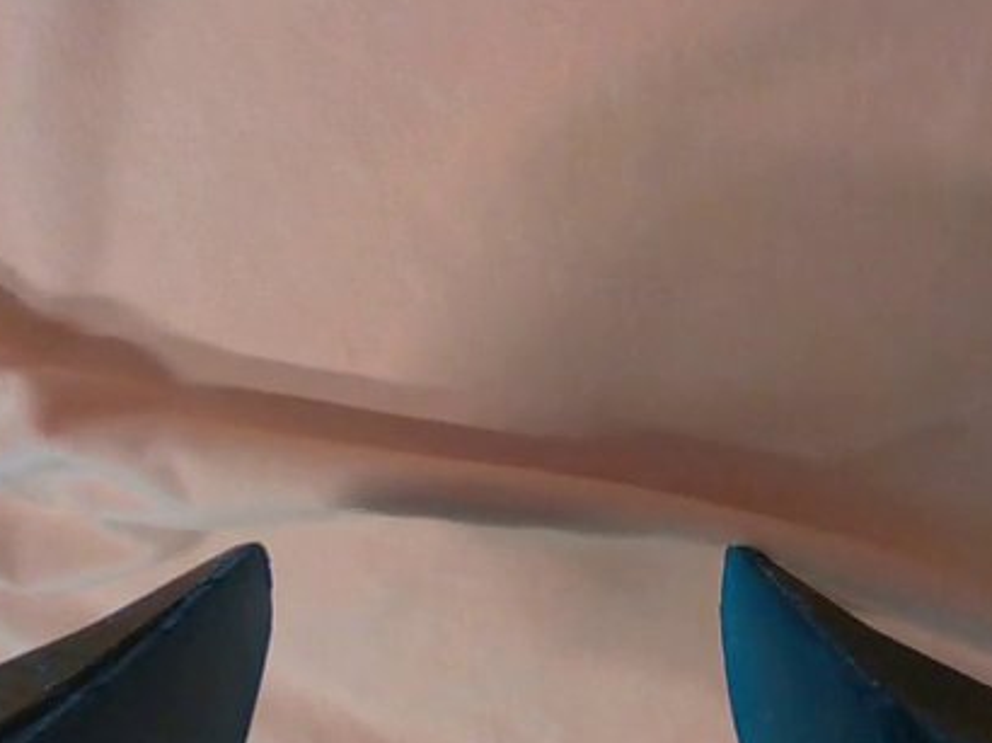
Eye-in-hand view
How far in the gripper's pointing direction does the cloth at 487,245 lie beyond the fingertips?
That'd be 0.036 m.
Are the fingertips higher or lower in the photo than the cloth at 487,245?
The fingertips are lower in the photo.
